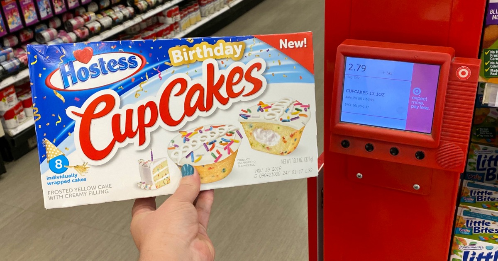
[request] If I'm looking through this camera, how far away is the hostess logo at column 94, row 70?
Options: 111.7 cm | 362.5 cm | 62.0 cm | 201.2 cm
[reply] 62.0 cm
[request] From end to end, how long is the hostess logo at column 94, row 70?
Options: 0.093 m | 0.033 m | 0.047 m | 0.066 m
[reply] 0.093 m
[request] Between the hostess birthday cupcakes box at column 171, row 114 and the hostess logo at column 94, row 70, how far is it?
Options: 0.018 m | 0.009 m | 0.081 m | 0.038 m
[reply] 0.081 m
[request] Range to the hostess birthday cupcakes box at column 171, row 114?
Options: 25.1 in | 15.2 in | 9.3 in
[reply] 25.1 in
